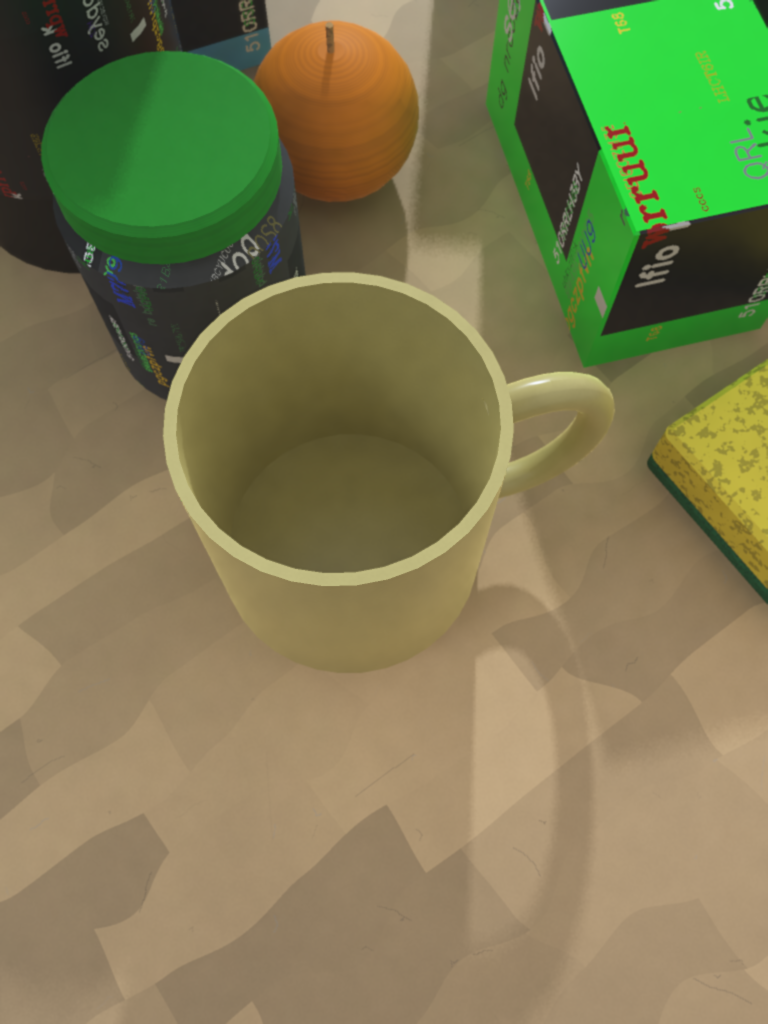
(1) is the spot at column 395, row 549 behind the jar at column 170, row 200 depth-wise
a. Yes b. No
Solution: a
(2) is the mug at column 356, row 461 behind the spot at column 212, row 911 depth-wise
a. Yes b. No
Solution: a
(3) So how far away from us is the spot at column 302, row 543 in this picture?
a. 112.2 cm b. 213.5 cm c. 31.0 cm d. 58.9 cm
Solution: c
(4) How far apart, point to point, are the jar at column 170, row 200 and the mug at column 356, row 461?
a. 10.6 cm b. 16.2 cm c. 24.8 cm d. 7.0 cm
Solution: a
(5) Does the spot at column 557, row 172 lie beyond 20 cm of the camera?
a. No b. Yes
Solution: b
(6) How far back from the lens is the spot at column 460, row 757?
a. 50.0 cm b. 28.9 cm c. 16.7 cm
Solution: b
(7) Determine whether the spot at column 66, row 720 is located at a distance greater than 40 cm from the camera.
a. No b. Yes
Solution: a
